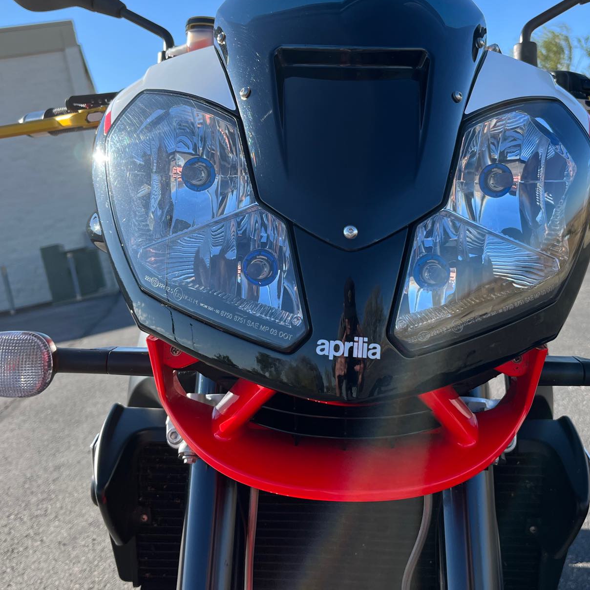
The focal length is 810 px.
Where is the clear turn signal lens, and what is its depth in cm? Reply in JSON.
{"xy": [5, 363], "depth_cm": 66.2}
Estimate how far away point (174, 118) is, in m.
0.618
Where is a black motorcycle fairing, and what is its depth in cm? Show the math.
Position in the image: (348, 309)
Opposite edges: (131, 309), (566, 317)
Size in pixels = √((566 − 131)² + (317 − 309)²) = 435 px
True size ≈ 29.0 cm
Distance from the camera = focal length × true size ÷ size in pixels = 810 × 29.0 ÷ 435 = 54.0 cm
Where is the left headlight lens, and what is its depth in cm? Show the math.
Position in the image: (200, 220)
Opposite edges: (131, 103), (279, 347)
Size in pixels = √((279 − 131)² + (347 − 103)²) = 285 px
True size ≈ 20.7 cm
Distance from the camera = focal length × true size ÷ size in pixels = 810 × 20.7 ÷ 285 = 58.8 cm
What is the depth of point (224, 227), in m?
0.577
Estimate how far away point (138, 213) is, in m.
0.604
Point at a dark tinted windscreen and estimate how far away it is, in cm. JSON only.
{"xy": [351, 89], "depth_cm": 60.2}
